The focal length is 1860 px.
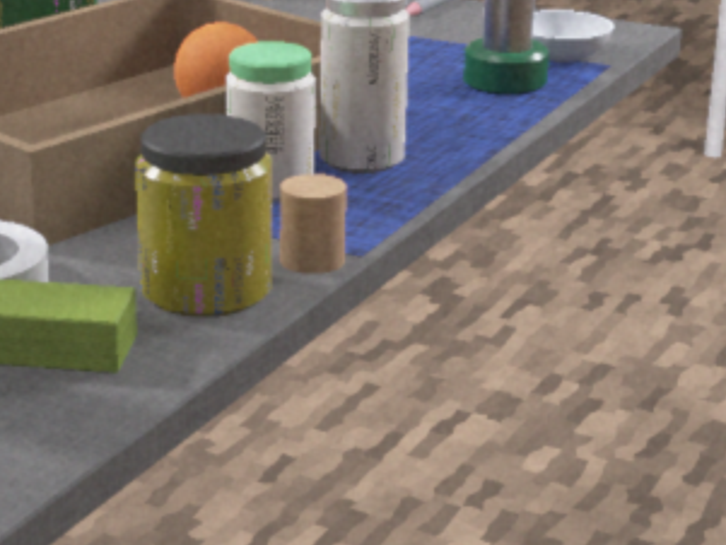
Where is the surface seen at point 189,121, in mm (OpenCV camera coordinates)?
(-116, -101, 1243)

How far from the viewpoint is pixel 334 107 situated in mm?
1464

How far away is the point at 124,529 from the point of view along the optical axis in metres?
2.121

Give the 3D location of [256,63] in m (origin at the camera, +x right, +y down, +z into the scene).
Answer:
(-0.079, -0.154, 1.380)

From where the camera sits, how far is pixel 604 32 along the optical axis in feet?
5.716

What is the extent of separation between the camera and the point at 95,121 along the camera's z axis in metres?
1.579

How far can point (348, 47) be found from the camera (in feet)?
4.716

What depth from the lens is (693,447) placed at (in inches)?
92.13

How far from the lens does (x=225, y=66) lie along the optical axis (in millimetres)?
1548

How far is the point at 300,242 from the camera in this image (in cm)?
129.4

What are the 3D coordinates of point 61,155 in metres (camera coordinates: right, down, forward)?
(-0.215, -0.084, 1.321)

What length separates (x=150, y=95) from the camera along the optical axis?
1.647m
